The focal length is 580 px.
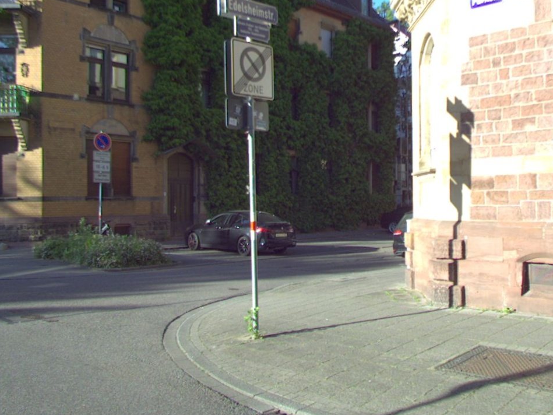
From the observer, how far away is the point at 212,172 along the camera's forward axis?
25.0m

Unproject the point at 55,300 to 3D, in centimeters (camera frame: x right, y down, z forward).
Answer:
(-372, 152, 1016)

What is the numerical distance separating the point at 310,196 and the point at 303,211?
0.93 m

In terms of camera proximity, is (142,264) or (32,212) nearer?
(142,264)

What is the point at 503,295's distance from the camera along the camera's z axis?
7.11 m

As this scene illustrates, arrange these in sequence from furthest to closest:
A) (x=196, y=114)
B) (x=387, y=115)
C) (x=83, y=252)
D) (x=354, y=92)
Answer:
(x=387, y=115) → (x=354, y=92) → (x=196, y=114) → (x=83, y=252)

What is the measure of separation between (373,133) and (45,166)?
61.0ft

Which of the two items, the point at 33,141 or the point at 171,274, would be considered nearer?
the point at 171,274

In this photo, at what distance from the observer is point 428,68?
361 inches

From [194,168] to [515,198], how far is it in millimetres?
18900

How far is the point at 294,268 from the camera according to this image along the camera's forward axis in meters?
15.7

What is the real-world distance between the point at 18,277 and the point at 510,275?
38.3 feet

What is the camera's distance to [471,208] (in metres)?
7.52

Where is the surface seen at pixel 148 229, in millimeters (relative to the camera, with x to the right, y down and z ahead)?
(-4898, 838, 22968)

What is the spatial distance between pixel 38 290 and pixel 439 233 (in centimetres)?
810

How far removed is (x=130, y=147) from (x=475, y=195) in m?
17.4

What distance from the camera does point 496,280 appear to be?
23.6 ft

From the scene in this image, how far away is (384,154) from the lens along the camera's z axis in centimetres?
3313

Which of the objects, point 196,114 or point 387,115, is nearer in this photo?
point 196,114

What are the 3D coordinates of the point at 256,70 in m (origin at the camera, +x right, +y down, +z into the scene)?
(-0.21, -1.47, 6.40)

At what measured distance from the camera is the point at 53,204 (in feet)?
67.6

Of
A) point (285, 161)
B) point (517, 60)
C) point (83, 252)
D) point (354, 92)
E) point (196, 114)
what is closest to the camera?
point (517, 60)

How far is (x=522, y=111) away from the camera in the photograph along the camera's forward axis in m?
7.05
